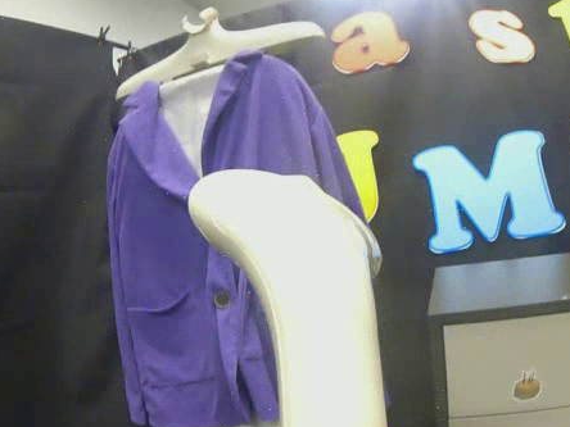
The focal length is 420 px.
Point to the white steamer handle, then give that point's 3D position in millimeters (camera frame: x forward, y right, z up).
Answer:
(322,401), at (106, 10, -60)

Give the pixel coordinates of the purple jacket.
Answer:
(213,259)

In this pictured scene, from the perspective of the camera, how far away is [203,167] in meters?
0.579

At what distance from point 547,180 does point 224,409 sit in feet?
3.067

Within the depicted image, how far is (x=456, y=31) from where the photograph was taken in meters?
1.048

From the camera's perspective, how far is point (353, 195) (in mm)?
558

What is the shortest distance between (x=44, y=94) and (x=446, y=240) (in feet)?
4.235

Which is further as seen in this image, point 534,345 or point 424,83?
point 424,83

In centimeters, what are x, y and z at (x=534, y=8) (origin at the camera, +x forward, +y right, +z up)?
(95.3, 70.1, 74.0)

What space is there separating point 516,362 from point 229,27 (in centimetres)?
136.2

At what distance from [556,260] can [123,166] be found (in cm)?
72.2

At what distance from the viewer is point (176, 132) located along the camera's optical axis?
0.631 metres

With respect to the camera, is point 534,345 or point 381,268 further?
point 381,268

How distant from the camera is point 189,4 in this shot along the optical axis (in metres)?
2.928

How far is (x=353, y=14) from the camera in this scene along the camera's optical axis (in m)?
1.174

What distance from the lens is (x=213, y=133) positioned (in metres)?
0.573

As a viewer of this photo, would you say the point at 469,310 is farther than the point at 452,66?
No

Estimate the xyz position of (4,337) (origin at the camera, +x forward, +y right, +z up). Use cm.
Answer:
(84.5, -71.9, -32.2)

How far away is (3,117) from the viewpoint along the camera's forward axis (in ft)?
3.216
